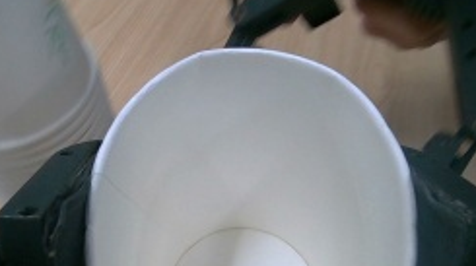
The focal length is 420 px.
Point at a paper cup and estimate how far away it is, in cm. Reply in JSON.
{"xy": [251, 226], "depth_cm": 14.9}
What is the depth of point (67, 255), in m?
0.078
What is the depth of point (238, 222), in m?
0.148
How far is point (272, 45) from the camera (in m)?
0.325
